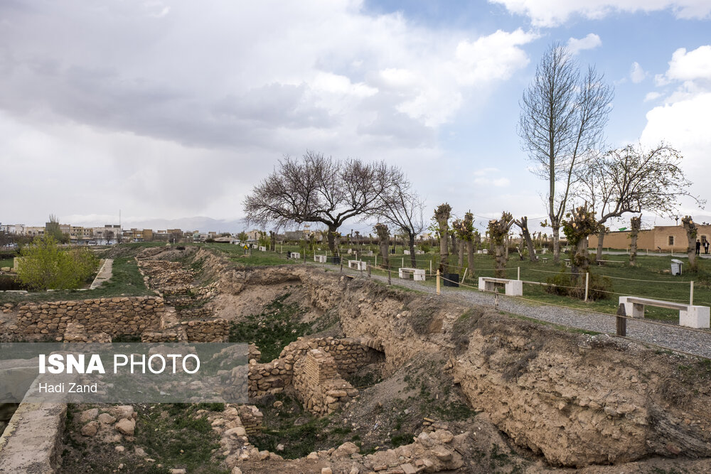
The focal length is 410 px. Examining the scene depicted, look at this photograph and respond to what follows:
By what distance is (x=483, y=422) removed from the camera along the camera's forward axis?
7.68 metres

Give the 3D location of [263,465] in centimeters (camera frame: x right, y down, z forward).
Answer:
(-159, 397, 704)

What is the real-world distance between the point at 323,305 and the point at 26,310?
1084 centimetres

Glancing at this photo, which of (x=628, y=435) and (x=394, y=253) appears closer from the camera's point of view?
(x=628, y=435)

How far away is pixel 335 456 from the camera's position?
7.40 metres

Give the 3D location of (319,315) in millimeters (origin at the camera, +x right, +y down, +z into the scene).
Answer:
(-1543, 3362, 17469)

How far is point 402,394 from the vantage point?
9.20m

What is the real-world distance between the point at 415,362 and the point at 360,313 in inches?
182

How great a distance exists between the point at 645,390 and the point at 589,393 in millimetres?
731

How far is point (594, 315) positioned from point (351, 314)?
7.88 m

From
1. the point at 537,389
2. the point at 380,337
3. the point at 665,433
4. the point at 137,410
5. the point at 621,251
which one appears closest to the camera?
the point at 665,433

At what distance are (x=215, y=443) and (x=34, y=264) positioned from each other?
19.1 m

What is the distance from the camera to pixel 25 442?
6199 millimetres

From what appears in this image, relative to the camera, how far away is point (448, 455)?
682 cm

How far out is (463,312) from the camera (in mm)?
10125

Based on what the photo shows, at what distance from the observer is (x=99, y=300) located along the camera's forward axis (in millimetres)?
16094

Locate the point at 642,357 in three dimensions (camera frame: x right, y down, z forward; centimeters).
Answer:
(435, 182, 616)

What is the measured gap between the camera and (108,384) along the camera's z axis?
9.19 metres

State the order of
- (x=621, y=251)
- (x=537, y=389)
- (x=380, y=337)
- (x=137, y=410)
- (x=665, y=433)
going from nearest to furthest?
(x=665, y=433)
(x=537, y=389)
(x=137, y=410)
(x=380, y=337)
(x=621, y=251)

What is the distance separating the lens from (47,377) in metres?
8.55

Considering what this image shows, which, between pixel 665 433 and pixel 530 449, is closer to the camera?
pixel 665 433

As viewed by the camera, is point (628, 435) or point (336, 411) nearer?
point (628, 435)

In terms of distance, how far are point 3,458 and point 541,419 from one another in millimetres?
8129
